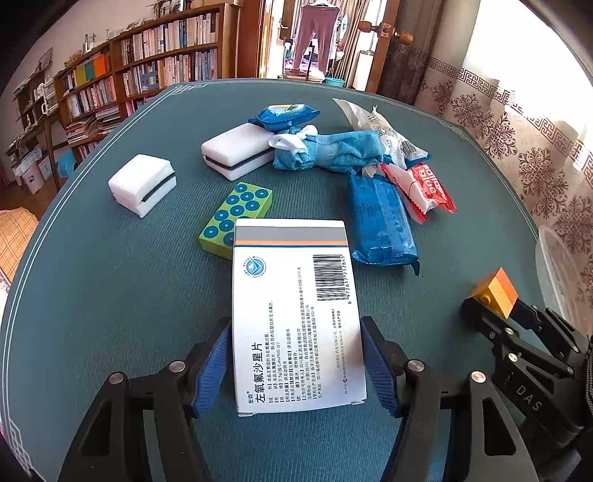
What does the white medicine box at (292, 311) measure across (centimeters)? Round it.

Around 6 centimeters across.

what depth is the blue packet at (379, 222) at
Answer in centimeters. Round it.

Its depth is about 15 centimeters.

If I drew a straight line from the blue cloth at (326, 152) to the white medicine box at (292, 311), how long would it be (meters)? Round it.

About 0.15 meters apart.

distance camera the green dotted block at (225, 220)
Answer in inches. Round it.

Looks like 6 inches.

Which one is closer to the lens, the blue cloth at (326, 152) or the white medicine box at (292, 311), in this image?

I'd say the white medicine box.

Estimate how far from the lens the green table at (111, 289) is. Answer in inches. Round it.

Approximately 5 inches.

